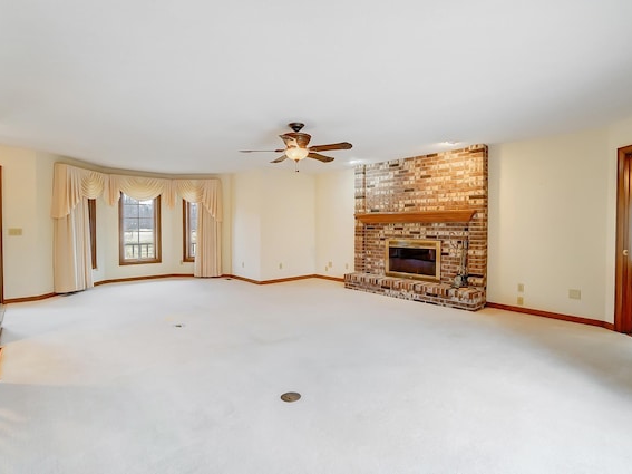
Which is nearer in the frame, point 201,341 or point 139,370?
point 139,370

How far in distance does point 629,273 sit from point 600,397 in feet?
7.38

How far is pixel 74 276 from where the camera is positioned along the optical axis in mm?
6009

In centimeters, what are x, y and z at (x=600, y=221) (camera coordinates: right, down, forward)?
(337, -18, 429)

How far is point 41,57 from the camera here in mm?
2466

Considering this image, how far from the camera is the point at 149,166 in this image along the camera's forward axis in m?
6.96

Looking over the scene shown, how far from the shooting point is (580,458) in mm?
1856

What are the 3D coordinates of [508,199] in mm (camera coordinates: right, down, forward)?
(2687, -527, 5043)

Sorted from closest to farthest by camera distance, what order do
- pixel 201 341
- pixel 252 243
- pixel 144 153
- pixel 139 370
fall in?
1. pixel 139 370
2. pixel 201 341
3. pixel 144 153
4. pixel 252 243

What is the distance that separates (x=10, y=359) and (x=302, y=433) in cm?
286

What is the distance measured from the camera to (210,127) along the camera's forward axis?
4201 mm

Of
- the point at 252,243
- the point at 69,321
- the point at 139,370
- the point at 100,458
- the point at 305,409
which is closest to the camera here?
the point at 100,458

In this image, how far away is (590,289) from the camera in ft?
14.3

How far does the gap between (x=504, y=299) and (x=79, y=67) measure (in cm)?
545

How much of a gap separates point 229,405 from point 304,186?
5.82 m

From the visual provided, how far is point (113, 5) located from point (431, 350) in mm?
3484

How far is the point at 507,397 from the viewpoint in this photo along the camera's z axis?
250cm

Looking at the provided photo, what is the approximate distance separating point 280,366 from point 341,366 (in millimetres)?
518

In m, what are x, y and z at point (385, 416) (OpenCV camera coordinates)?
(0.43, 1.12, 2.26)

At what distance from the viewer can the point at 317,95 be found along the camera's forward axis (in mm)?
3147

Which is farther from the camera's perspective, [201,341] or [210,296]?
[210,296]

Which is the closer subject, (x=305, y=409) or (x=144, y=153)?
(x=305, y=409)

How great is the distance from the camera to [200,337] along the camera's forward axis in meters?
3.83
